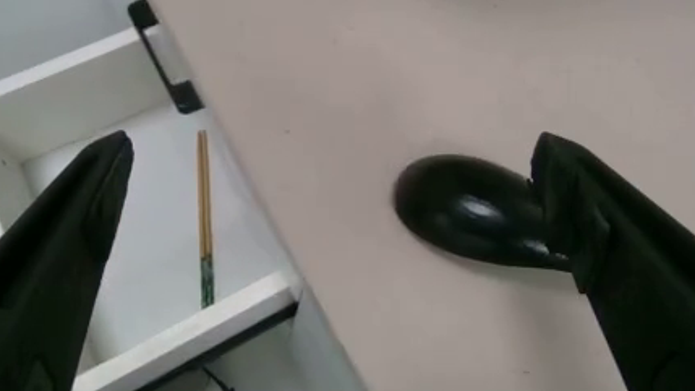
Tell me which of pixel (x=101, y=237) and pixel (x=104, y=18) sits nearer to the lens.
pixel (x=101, y=237)
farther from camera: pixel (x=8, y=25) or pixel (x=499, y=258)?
pixel (x=8, y=25)
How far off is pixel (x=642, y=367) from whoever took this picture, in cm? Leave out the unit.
9.0
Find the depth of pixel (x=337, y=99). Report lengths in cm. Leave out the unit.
22.2
